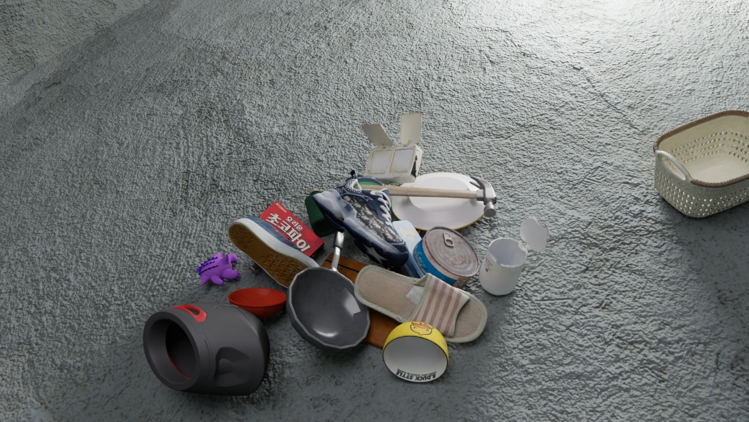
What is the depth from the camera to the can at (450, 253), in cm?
109.2
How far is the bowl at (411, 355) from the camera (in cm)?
97.1
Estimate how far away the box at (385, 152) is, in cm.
133.1
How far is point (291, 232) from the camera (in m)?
1.21
